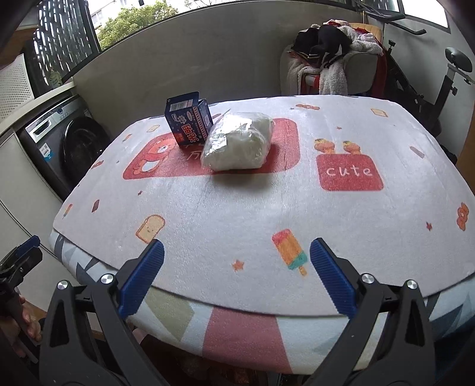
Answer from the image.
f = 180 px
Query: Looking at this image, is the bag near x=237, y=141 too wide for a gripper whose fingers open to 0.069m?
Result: Yes
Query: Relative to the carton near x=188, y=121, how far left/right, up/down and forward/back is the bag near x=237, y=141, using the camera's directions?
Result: Right: 0.095m, then down: 0.070m, then back: 0.096m
